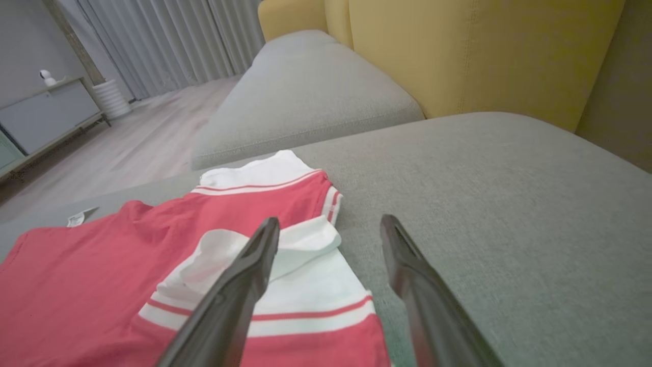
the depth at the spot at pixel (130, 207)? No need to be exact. Around 0.27 m.
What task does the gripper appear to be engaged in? It appears to be folding or handling a red and white garment on a sofa.
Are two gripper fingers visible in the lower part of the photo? Yes, two gripper fingers are visible.
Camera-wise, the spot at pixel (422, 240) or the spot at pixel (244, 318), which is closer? The spot at pixel (244, 318) is the nearer one.
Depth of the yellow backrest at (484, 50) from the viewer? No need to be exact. The camera is 0.41 m from the yellow backrest at (484, 50).
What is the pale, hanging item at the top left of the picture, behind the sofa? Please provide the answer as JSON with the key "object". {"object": "curtain"}
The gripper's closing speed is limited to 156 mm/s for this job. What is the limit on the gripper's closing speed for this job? 156 mm/s
